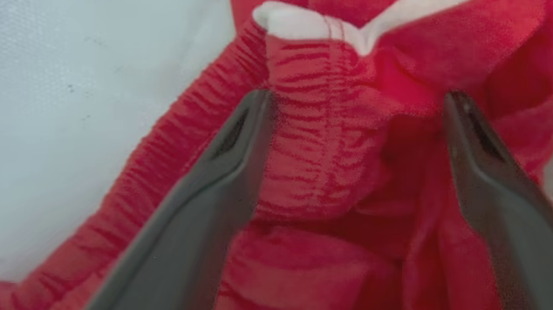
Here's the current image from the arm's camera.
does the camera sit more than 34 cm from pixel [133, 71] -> no
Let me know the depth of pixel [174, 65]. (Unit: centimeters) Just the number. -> 15.6
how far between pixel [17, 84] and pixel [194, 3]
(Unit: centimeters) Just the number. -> 6.5
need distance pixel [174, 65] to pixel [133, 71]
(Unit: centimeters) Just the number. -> 1.4
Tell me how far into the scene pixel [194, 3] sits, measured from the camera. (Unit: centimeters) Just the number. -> 15.1
